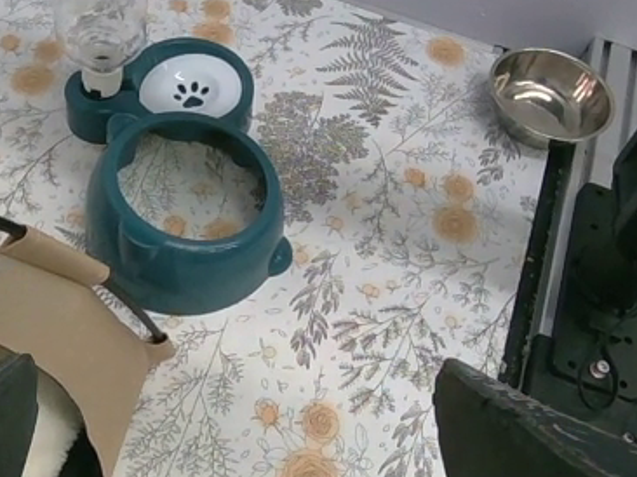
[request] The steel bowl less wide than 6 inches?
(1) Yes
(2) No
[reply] 1
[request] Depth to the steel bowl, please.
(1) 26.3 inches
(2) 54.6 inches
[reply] 1
